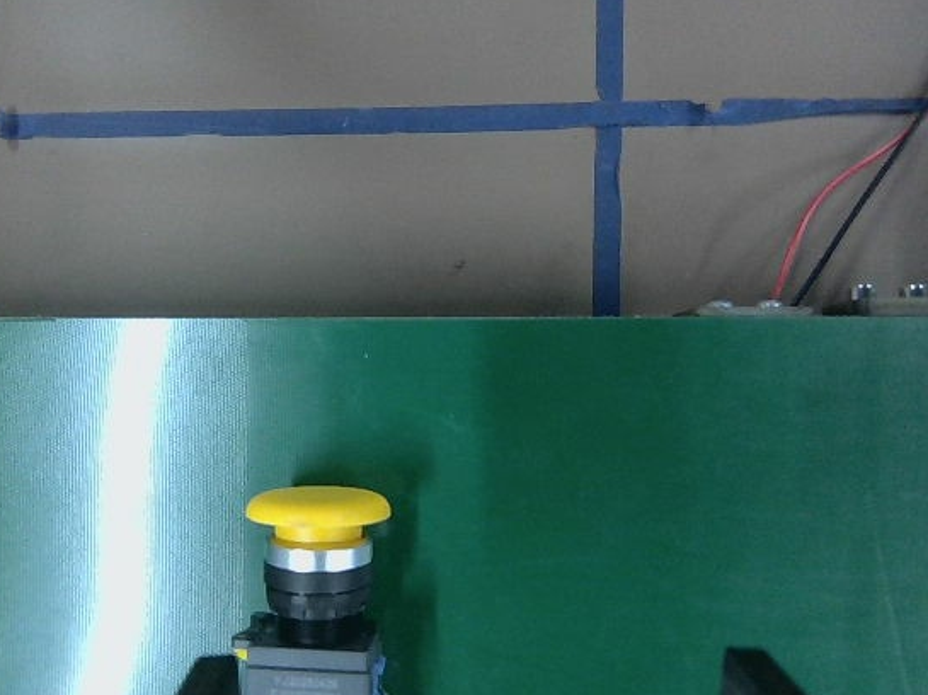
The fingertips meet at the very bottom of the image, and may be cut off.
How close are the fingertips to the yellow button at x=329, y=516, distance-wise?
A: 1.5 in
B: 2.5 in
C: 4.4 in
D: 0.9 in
B: 2.5 in
